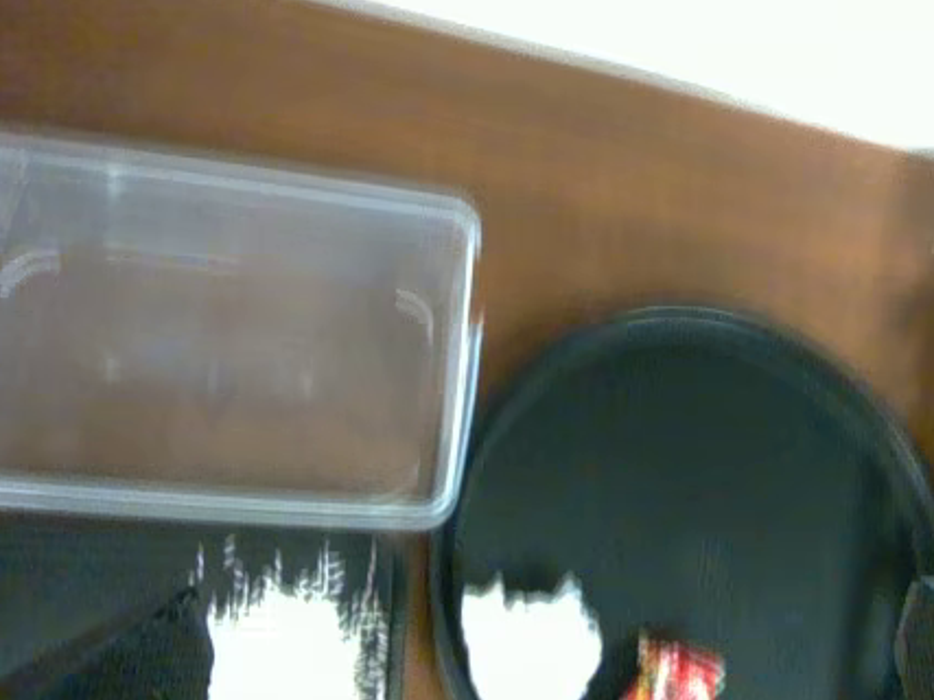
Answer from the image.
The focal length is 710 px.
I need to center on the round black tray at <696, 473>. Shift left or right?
I'd say right.
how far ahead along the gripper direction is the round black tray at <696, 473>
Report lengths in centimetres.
Still 34.7 centimetres.
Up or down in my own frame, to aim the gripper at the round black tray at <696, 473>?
Move the gripper down.
